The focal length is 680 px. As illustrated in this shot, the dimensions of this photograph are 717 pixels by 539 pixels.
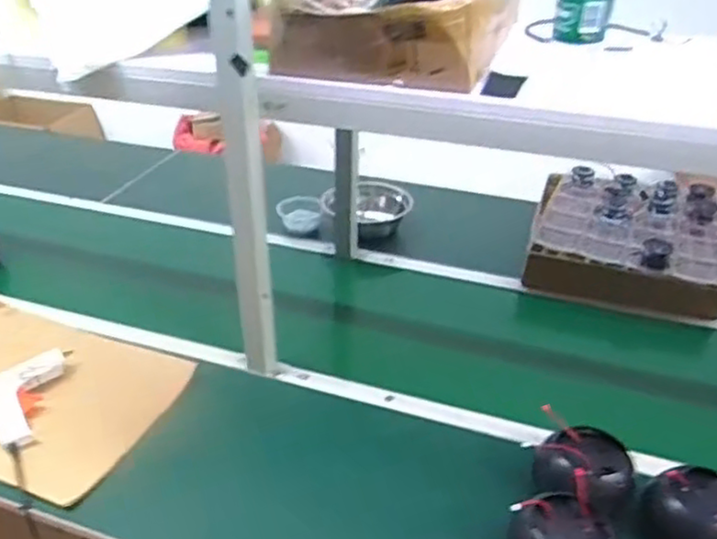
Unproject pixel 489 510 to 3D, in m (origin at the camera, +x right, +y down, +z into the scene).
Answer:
(0.202, 0.375, 1.030)

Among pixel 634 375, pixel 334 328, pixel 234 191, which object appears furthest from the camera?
pixel 334 328

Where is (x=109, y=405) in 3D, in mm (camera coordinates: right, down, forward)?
(-420, 230, 1100)

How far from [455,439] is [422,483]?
106 millimetres

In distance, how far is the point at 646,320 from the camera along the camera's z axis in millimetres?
1416

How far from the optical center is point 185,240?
154.8 centimetres

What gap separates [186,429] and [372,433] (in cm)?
34.7

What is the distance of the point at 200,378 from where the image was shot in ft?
3.935

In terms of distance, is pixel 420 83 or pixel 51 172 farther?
pixel 51 172

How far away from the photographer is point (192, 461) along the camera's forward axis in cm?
120.6

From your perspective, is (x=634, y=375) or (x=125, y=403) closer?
(x=125, y=403)

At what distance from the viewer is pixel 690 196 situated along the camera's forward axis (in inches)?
63.11

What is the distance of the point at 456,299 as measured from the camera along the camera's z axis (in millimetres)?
1514

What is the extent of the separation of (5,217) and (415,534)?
3.712 ft

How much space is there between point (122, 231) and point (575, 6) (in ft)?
3.544

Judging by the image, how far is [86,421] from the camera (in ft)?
3.501

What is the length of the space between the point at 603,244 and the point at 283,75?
2.483 ft

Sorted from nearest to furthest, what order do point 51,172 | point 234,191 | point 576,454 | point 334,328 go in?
point 576,454 < point 234,191 < point 334,328 < point 51,172

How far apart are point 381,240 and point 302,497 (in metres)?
0.703

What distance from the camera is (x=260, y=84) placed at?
38.12 inches

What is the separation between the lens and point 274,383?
1.185 meters

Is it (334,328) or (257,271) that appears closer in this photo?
(257,271)

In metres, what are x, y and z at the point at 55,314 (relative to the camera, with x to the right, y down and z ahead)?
(-0.590, 0.090, 1.287)
